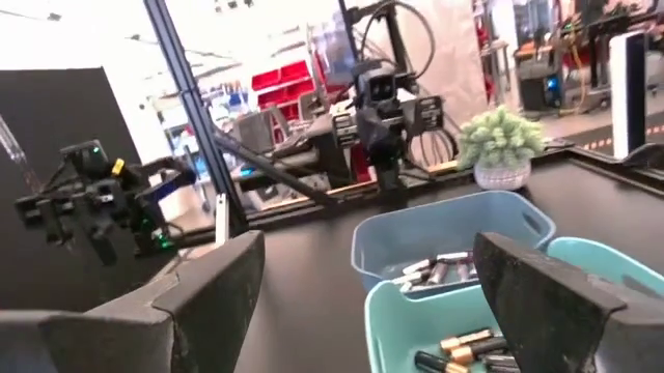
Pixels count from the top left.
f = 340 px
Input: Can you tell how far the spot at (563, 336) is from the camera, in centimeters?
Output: 7.0
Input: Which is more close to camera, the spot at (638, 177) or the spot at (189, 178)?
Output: spot at (638, 177)
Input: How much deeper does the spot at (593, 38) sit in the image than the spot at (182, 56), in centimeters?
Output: 323.7
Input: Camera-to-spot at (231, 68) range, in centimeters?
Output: 372.7
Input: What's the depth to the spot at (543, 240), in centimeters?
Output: 31.2
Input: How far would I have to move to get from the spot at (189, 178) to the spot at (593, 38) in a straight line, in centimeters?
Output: 488.1
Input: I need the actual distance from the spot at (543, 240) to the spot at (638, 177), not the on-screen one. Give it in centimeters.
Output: 36.6
